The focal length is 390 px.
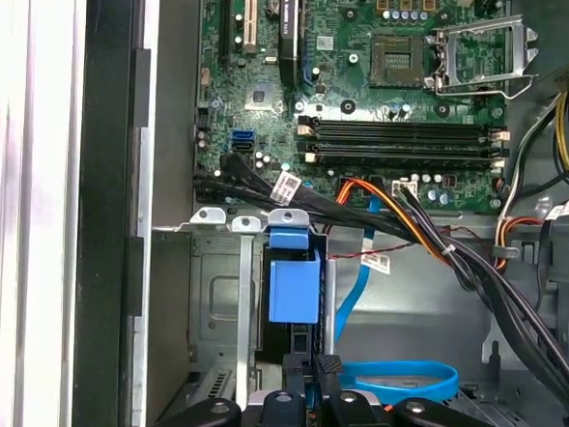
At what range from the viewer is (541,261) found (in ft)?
0.771

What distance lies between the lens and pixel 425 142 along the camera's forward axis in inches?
11.71

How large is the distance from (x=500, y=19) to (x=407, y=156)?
0.425 feet

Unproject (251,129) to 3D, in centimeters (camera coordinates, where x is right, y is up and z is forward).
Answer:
(-2.6, 6.6, 30.6)

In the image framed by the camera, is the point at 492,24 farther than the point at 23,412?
No

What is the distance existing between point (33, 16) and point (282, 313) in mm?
352

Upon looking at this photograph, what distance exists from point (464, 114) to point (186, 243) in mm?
243

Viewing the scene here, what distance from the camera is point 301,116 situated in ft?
0.944

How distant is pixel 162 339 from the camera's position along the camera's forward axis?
0.233 metres

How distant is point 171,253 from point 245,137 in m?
0.106

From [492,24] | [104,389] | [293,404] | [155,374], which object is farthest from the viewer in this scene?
[492,24]

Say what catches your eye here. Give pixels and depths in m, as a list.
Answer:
- blue plastic-framed silver disk (294, 291): 0.161 m
- grey metal drive cage (220, 308): 0.317 m

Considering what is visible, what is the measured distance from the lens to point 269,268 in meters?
0.164

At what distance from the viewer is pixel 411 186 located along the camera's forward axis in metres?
0.276

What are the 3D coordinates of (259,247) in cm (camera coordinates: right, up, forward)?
(-1.1, -1.5, 16.9)

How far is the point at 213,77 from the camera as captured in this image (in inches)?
12.16

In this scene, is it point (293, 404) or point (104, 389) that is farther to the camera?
point (104, 389)

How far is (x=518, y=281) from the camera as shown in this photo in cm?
25.6
